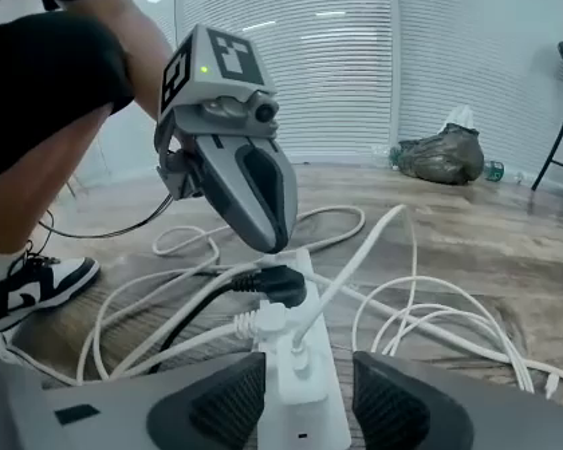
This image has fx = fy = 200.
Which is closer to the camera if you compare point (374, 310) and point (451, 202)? Point (374, 310)
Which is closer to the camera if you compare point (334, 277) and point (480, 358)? Point (480, 358)
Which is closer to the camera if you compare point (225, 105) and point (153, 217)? Point (225, 105)
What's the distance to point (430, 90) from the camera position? 27.3 inches
